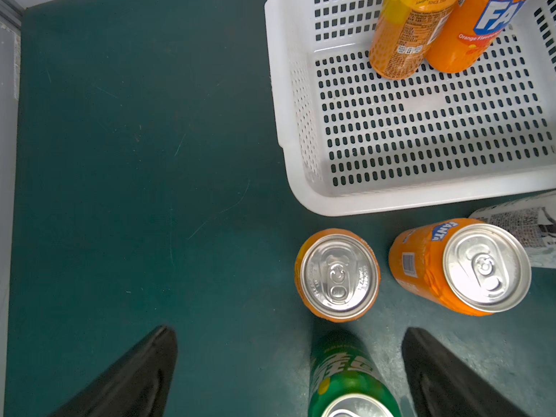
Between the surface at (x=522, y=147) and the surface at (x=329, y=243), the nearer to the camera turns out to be the surface at (x=329, y=243).
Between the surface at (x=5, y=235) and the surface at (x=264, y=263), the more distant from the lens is the surface at (x=5, y=235).
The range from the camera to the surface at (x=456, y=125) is 28.1 centimeters.
